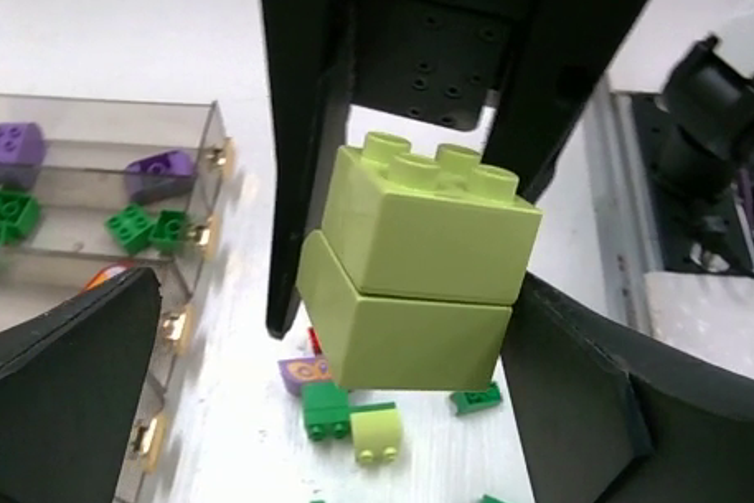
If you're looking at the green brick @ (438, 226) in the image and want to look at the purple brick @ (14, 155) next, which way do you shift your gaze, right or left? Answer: left
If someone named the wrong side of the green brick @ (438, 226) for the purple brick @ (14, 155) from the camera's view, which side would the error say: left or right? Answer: right
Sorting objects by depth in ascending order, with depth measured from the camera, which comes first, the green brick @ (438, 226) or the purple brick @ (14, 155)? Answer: the green brick
